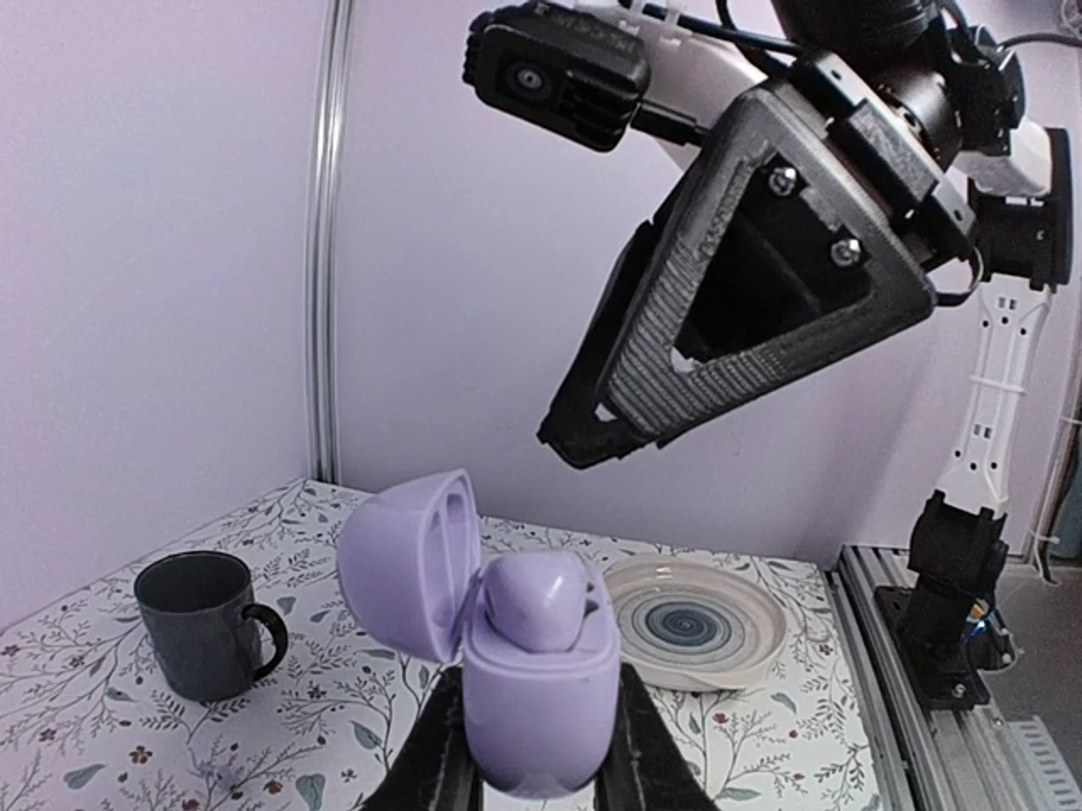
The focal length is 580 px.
- far object the lilac earbud seen at x=535, y=590 vs the dark mug: The dark mug
- the lilac earbud seen at x=535, y=590 - width: 1.3 cm
